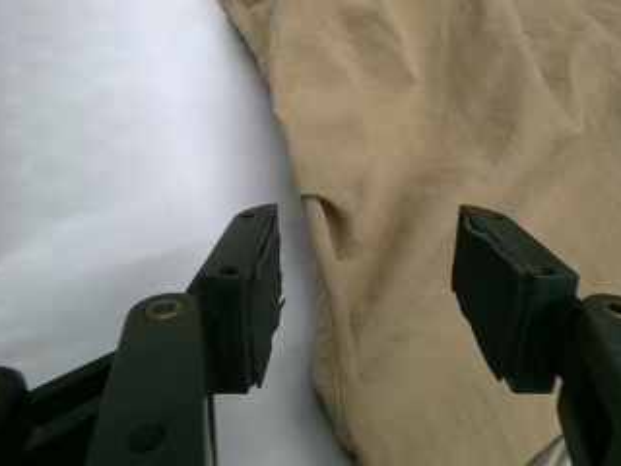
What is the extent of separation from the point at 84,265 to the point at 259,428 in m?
0.075

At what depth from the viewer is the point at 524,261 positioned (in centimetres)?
7.7

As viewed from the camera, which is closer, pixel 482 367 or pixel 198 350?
pixel 198 350

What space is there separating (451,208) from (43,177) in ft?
0.500

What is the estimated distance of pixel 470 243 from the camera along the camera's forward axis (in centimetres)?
9.3

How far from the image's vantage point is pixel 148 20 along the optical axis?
192mm

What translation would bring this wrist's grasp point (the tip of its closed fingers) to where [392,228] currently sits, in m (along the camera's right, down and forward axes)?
(0.017, -0.004, 0.062)

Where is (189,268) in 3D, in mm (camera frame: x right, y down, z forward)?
(-41, 12, 146)

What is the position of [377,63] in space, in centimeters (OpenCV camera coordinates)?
(3.3, -8.2, 20.2)

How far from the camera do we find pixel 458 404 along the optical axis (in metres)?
0.148

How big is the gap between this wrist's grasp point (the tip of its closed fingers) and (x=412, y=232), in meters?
0.064

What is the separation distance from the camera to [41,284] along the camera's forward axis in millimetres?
132

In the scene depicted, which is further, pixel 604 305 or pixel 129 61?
pixel 129 61

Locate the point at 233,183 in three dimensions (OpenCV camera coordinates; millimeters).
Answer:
(-29, -19, 166)

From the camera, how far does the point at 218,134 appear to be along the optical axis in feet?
0.573

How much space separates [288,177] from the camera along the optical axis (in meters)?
0.175

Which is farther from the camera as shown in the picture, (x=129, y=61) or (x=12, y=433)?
(x=129, y=61)

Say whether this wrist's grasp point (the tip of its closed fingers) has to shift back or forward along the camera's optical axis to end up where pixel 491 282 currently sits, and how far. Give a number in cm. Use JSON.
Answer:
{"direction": "back", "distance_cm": 2.7}

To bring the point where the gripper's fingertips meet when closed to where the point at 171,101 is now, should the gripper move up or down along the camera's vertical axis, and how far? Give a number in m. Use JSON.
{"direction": "up", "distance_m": 0.055}

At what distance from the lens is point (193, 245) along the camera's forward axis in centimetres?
15.1

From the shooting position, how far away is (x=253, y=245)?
0.087 metres

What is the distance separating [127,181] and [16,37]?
7.4 cm

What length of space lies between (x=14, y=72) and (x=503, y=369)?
0.614 ft

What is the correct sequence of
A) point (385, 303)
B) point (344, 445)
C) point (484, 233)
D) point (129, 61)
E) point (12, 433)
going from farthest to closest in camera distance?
point (129, 61) → point (385, 303) → point (344, 445) → point (484, 233) → point (12, 433)

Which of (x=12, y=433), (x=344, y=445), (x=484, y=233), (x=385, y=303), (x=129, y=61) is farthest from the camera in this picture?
(x=129, y=61)

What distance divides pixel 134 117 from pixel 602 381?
0.168m
